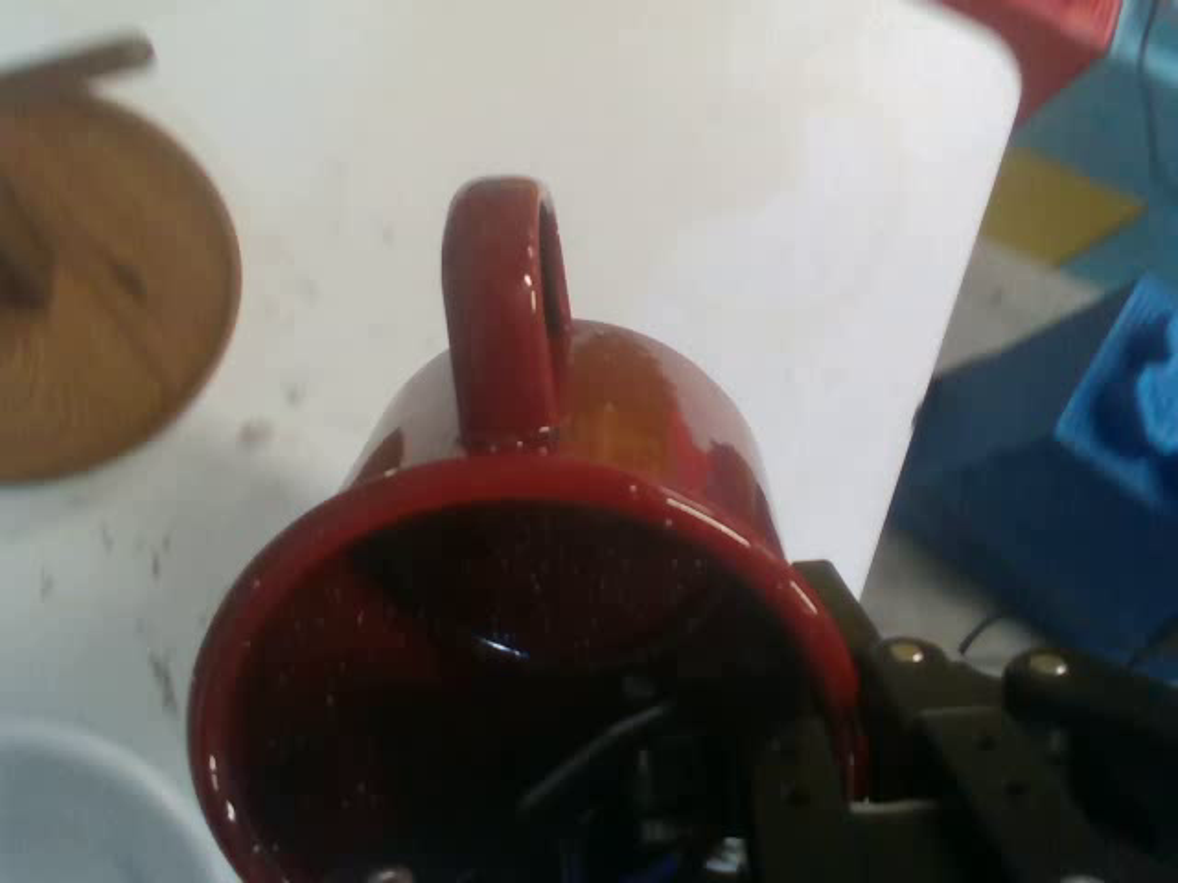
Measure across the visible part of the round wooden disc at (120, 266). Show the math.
Physical span ≈ 12.5 cm
Endpoints: (120, 109), (120, 451)
Apparent span = 451 - 109 = 342 px
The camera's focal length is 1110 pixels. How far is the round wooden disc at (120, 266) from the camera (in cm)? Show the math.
Depth = focal length × physical span / apparent span = 1110 × 12.5 / 342 = 40.6 cm
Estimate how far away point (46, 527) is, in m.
0.381
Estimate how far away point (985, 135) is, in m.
0.507
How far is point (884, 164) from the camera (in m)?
0.491
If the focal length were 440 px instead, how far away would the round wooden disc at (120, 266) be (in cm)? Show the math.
Depth = focal length × physical span / apparent span = 440 × 12.5 / 342 = 16.1 cm
